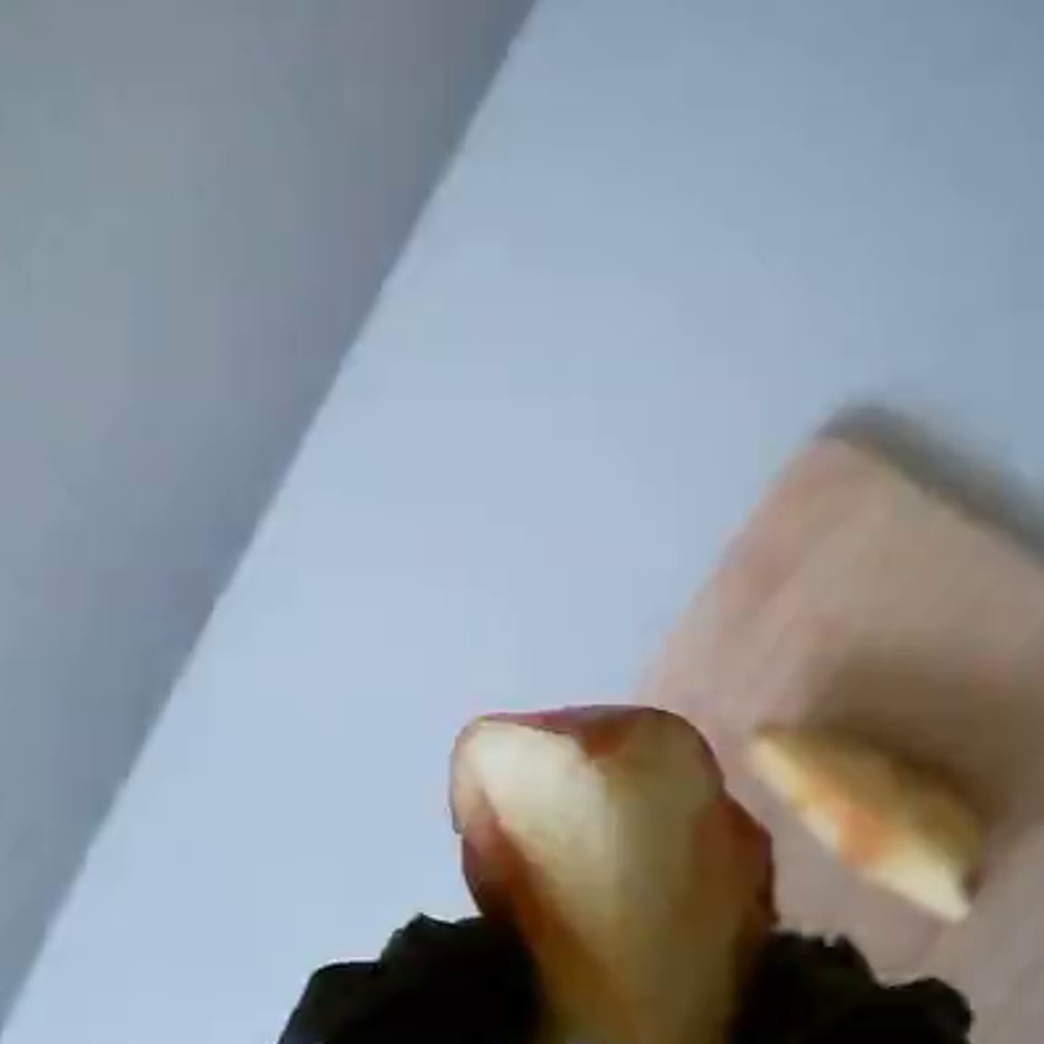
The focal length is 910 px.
For a two-finger grasp, how wide is the slice at (874, 808) in centimetres?
=> Somewhere near 2.7 cm.
